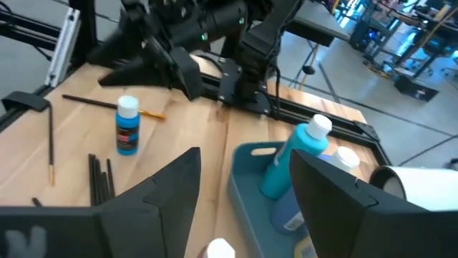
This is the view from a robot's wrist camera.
Query: How far must I push the gripper forward so the fingertips line up with the small blue bottle at 127,115? Tell me briefly.
Result: I'd say 21 centimetres.
Query: Identify whether the small blue bottle at 127,115 is left or right of the gripper in the image. Tell me briefly.
Result: Left!
